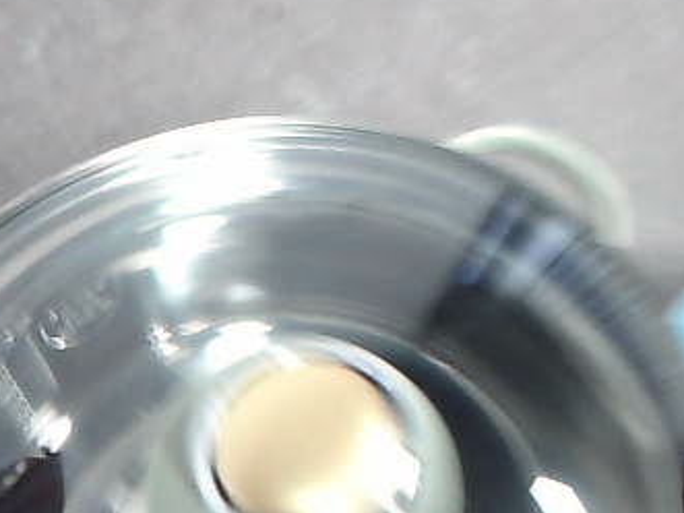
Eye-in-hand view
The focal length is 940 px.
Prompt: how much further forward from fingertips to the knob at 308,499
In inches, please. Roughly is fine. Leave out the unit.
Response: 2

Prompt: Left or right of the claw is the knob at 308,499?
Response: left

